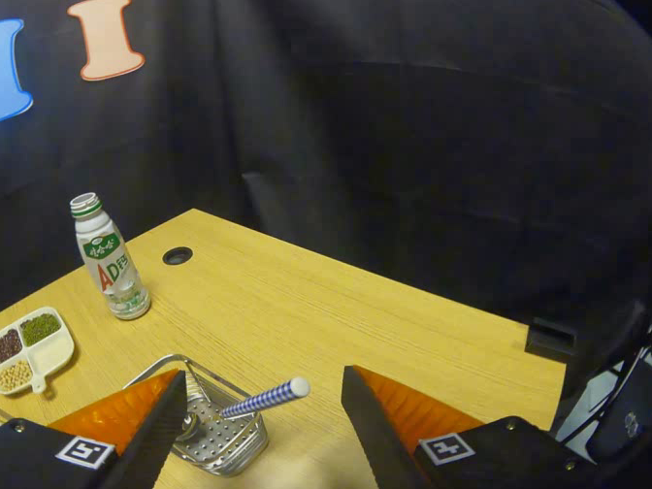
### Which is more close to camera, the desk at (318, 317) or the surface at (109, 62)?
The desk at (318, 317)

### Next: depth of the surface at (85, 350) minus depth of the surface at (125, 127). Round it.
-29 centimeters

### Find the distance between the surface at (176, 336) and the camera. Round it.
36 centimeters

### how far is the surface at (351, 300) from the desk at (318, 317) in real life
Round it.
6 centimeters

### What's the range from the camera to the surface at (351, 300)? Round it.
44 centimeters

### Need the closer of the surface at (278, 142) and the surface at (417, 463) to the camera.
The surface at (417, 463)

